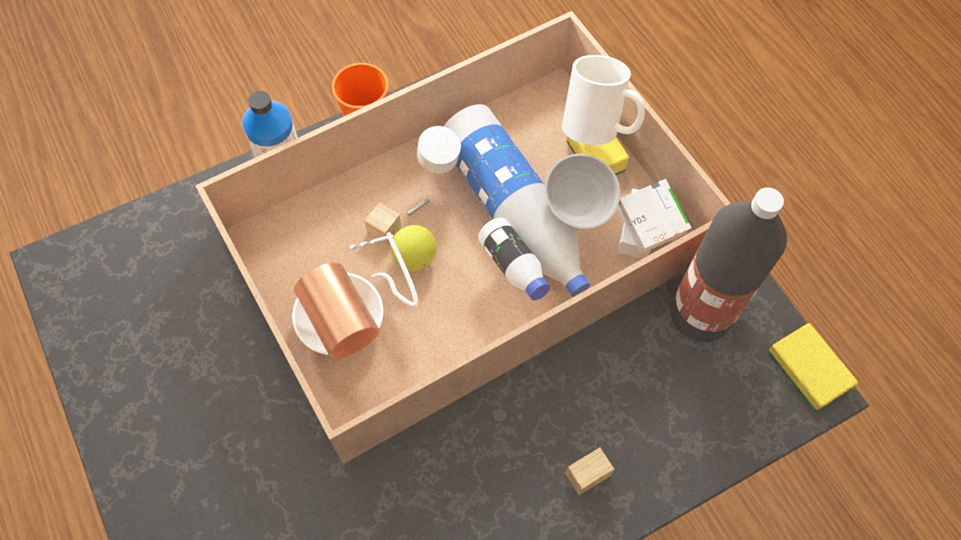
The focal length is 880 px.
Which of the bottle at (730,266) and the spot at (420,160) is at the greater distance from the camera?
The spot at (420,160)

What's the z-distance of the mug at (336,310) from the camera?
1.10 m

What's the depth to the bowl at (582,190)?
1.22 m

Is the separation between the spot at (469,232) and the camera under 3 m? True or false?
True

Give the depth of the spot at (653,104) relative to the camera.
2.36 m

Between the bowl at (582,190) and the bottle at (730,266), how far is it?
0.27 m

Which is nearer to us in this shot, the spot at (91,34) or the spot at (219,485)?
The spot at (219,485)

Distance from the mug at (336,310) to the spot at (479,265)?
0.25 m

